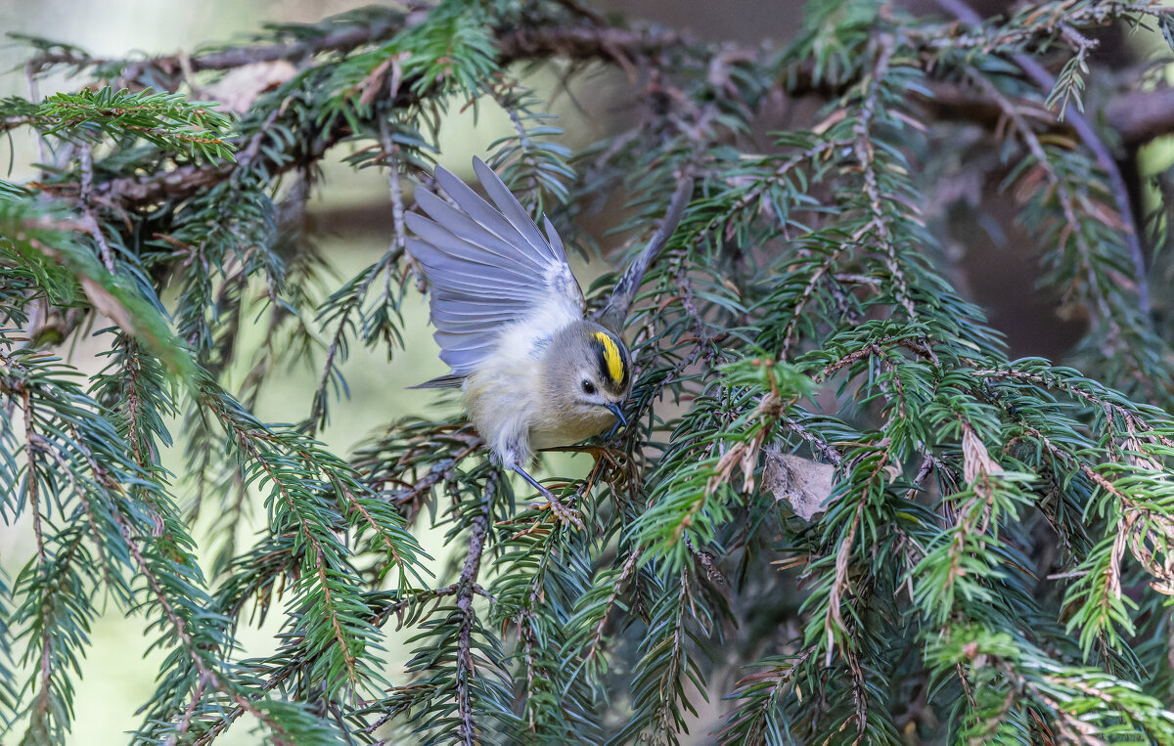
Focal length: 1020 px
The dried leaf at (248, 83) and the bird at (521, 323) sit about 0.10 meters from each other.
